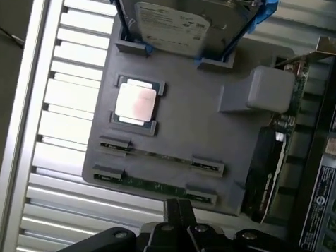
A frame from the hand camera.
Query: Is the ram located at (155, 184) in excess of 600 millimetres from the lens?
Result: Nope.
Query: how far is it the spot at (18, 219) to the spot at (31, 166)
Result: 68 millimetres.
Query: Estimate, in the real 3D scene, the distance from the ram located at (155, 184) to the spot at (103, 18).
Result: 208 millimetres.
Query: Taking depth into account, what's the distance between the spot at (323, 104) and the spot at (144, 20)?
Result: 223 millimetres.
Query: Tell me which of the spot at (18, 219) and the spot at (144, 20) sits nearer to the lens.
Result: The spot at (144, 20).
Query: Using depth, how far is the spot at (97, 194) from the spot at (61, 83)?
Result: 143 millimetres.
Query: Find the distance between the spot at (31, 166) and the camera.
Result: 338 millimetres.
Query: Has the spot at (97, 194) got more than 100 millimetres of space between it and the camera?
Result: Yep.
